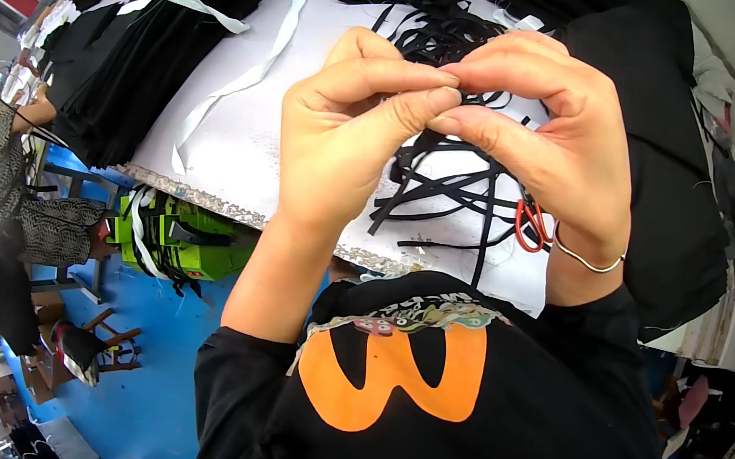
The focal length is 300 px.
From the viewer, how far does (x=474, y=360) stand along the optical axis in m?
0.195

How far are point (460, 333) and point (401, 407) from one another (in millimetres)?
80

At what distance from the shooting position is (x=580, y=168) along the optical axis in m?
0.105

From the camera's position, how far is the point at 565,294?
234 mm

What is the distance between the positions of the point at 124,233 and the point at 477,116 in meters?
1.135

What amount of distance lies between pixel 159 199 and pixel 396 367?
99.1 cm

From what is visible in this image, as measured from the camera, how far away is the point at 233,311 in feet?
0.855

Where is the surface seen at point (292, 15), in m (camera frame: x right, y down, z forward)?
(-0.180, -0.507, 0.549)

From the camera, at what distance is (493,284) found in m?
0.504

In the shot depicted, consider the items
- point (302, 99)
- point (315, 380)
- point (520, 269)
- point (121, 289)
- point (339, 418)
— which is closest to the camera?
point (302, 99)

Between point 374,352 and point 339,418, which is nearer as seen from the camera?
point 339,418

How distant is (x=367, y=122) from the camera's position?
0.134 metres

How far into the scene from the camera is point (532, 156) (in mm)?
117

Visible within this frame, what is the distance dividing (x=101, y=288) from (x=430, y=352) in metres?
2.381

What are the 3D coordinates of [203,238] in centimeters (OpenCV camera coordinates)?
(-45.3, 2.5, 72.9)

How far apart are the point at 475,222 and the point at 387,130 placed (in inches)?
16.80

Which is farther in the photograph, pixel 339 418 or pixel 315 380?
pixel 315 380

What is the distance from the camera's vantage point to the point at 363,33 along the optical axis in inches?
5.42

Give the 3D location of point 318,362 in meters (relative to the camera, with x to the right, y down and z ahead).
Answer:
(-0.037, 0.100, 0.205)

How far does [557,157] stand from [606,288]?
18.8 cm

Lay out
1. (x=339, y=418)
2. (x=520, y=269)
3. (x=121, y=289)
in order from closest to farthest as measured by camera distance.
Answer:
(x=339, y=418) → (x=520, y=269) → (x=121, y=289)

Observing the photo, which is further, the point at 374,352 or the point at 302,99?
the point at 374,352

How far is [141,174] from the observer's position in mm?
548
